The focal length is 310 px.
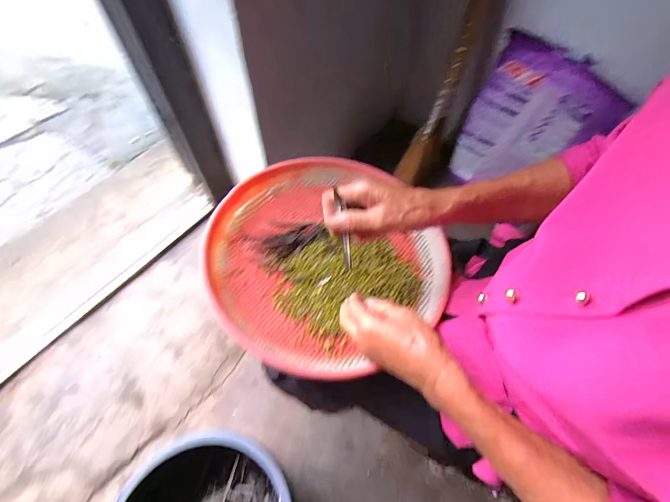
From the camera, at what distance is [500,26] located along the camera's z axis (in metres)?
0.84

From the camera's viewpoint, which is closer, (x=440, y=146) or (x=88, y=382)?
(x=88, y=382)

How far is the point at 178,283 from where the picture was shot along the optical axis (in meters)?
0.84

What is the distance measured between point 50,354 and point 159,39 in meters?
0.72

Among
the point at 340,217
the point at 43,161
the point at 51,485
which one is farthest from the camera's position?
the point at 43,161

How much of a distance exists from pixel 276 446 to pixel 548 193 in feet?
2.37

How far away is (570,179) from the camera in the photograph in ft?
1.09

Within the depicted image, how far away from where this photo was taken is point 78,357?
0.73 meters

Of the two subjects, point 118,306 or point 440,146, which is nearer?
point 118,306

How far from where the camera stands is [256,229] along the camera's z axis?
1.638 ft

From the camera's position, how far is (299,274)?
463mm

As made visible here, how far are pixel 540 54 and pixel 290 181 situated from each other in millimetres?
807

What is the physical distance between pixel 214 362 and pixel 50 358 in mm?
355

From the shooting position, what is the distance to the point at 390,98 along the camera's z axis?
95.9 cm

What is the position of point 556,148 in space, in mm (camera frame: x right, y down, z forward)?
(645, -297, 909)

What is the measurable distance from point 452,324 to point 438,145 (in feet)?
2.72

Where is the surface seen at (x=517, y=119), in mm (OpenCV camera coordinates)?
(547, -395, 938)

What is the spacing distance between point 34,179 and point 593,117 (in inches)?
70.19

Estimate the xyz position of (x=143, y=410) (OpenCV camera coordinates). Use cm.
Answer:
(-44.3, 36.9, 72.3)

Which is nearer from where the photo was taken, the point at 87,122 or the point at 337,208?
the point at 337,208

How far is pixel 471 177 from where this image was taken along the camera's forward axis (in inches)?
43.74

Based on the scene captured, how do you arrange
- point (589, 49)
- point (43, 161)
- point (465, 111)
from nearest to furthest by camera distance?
1. point (589, 49)
2. point (465, 111)
3. point (43, 161)

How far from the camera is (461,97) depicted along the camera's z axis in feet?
3.05
